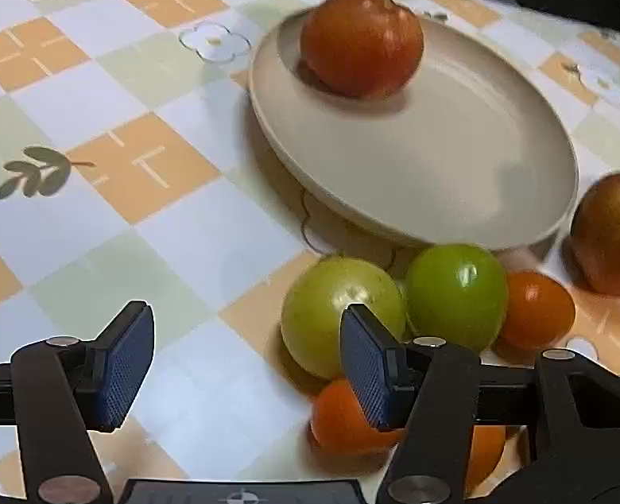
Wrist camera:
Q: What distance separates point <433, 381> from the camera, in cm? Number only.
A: 9.6
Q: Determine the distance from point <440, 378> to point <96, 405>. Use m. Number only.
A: 0.060
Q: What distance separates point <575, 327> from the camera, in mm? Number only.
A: 292
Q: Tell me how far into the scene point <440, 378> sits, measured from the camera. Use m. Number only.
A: 0.097
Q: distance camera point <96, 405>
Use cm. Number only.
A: 9.9
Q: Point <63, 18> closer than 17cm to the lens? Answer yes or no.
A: no
